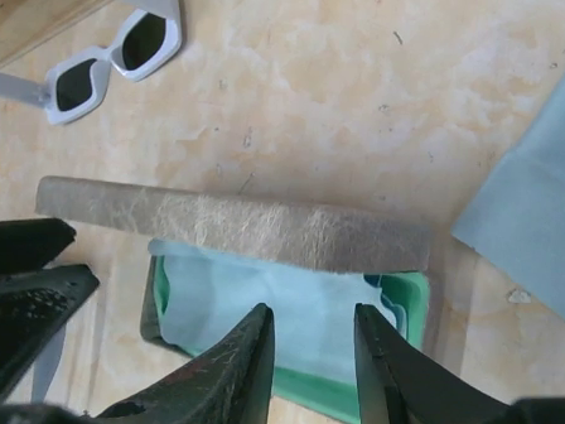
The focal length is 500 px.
Is it more than 110 mm from the camera to the spot at pixel (549,189)?
A: No
B: Yes

B

Compute the depth of the spot at pixel (516,1) in camera coordinates.
A: 183 mm
B: 115 mm

A

what is distance between the spot at pixel (259,245) and the spot at pixel (549,189)
A: 1068 mm
B: 491 mm
C: 104 mm
D: 226 mm

C

